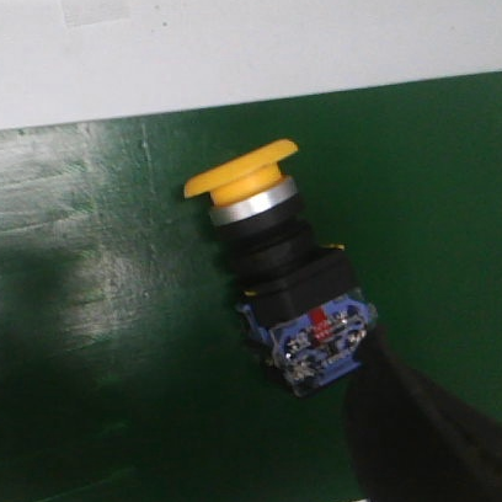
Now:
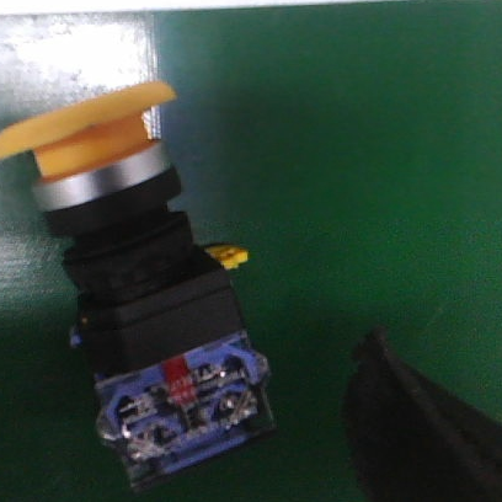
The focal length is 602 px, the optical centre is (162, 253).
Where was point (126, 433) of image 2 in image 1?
moved
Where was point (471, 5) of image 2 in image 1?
[292, 101]
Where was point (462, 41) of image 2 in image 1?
[288, 125]
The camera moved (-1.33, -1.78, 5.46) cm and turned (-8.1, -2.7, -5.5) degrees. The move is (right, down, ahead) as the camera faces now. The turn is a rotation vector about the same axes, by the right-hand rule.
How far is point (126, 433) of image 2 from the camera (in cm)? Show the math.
Match in image 1: it moved, so can't triangulate
Depth by eye ≈ 12.1 cm
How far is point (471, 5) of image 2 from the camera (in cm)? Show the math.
Match in image 1: (292, 101)
Lens distortion: small
Corrected for the turn = (292, 101) rotated by (8.1, 2.7, 5.5) degrees = (348, 20)
Parallax in x = 348 − 471 = -123 px
Pixels from centre = 348 − 162 = 186 px
Depth = (focal length × move right − pixels from centre × move ahead) ÷ parallax = (602 × (-1.33) − 186 × 5.46) ÷ (-123) = (-800.66 − 1015.56) ÷ (-123) = -1816.22 ÷ (-123) = 14.8 cm
